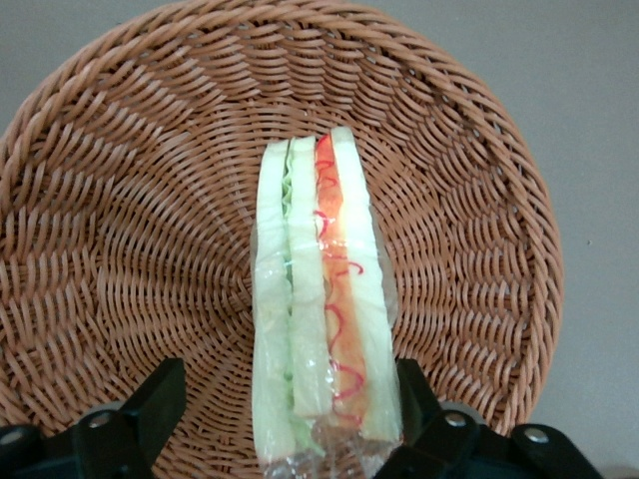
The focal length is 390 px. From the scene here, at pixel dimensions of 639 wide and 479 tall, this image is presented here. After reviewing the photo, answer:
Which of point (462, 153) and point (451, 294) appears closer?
point (462, 153)

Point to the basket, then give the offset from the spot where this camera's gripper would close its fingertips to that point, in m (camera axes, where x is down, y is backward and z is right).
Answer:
(120, 200), offset (-0.079, -0.062, -0.106)

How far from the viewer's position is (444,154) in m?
0.211

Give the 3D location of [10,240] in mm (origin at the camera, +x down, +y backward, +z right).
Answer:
(-2, -189, -153)

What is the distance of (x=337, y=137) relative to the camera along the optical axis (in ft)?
0.620

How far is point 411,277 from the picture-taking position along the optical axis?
0.231 metres

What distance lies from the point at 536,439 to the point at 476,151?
0.141m

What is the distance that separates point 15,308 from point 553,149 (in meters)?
0.323

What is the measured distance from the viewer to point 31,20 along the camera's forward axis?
8.83 inches

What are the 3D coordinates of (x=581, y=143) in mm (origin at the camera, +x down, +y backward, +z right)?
(-66, -248, 167)

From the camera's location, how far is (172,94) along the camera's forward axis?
204mm

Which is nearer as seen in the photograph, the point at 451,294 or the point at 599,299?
the point at 451,294

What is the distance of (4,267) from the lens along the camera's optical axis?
0.624ft

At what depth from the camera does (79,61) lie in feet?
0.575

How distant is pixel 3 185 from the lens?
179 mm

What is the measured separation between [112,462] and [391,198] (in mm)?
184

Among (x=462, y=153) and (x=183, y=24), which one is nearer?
(x=183, y=24)

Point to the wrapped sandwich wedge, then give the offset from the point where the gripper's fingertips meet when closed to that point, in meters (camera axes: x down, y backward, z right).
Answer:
(318, 310), offset (-0.029, 0.028, 0.011)

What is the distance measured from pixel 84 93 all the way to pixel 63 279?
0.339 feet
